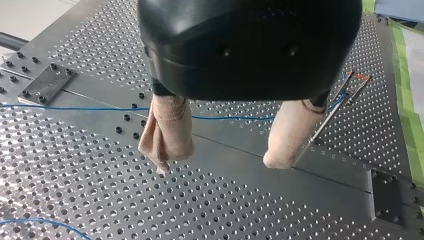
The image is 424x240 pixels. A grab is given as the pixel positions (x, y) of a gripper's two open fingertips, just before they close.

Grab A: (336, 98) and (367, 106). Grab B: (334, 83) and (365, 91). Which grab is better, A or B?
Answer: B

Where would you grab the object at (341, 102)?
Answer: [[334, 84], [365, 92]]

